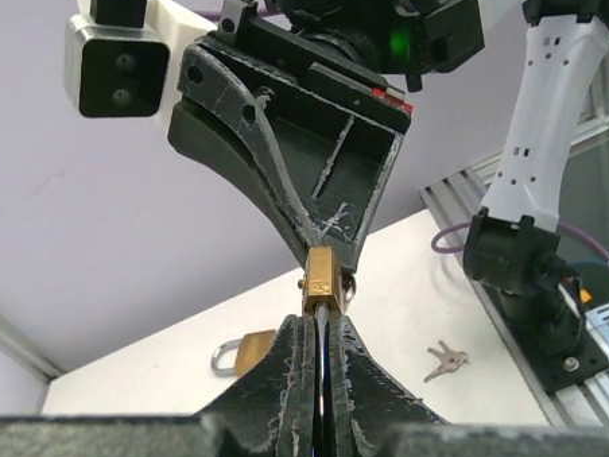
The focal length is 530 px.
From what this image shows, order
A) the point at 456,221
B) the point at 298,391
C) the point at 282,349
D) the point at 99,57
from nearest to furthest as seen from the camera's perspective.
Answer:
the point at 298,391 < the point at 282,349 < the point at 99,57 < the point at 456,221

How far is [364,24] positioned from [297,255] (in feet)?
0.598

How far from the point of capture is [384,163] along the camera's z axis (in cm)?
23.0

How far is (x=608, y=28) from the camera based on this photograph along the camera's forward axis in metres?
0.474

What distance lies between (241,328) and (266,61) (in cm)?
59.3

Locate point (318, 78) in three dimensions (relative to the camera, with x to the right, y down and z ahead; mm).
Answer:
(6, -64, 232)

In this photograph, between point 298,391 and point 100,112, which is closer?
point 298,391

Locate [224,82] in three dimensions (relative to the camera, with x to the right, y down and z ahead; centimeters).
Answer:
(-3.3, -6.0, 22.4)

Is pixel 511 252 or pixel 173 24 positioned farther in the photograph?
pixel 511 252

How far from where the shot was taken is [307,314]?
15.0 cm

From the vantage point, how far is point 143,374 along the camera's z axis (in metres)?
0.814

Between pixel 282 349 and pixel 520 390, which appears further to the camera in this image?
pixel 520 390

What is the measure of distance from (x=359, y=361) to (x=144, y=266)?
2.621 ft

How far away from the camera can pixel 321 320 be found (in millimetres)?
141

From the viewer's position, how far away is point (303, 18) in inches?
11.64

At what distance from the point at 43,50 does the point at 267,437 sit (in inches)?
27.93

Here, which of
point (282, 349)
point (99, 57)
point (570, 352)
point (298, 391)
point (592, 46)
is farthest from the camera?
point (570, 352)

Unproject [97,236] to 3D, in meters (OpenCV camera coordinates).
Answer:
(-0.315, 0.013, 0.816)

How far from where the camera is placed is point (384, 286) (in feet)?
2.365

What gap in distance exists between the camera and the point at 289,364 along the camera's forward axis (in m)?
0.103

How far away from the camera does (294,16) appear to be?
296mm

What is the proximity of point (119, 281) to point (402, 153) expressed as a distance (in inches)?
19.56

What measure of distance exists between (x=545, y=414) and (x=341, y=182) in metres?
0.406
